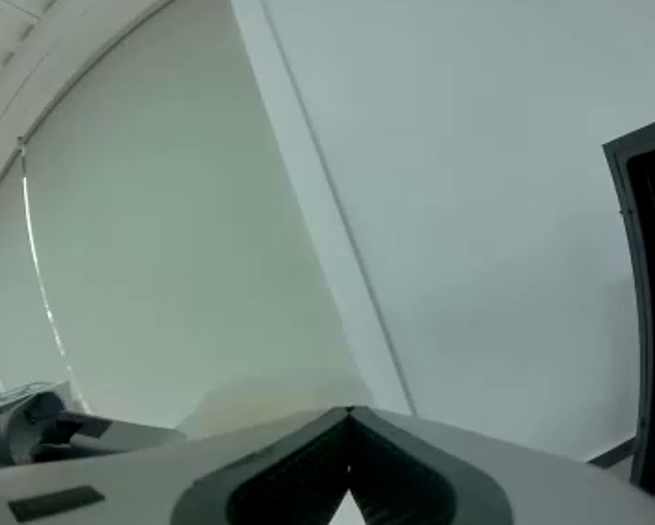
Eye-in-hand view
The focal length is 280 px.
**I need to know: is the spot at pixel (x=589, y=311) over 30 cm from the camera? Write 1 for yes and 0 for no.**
1

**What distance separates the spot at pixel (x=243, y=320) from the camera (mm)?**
Around 736 mm.

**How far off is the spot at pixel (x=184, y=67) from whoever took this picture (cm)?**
Around 76.6 cm.

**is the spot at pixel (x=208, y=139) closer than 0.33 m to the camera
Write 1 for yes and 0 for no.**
0

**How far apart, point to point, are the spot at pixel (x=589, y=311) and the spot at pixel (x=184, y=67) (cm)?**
Around 138.9 cm.

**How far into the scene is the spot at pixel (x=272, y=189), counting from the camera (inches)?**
Around 28.8 in.

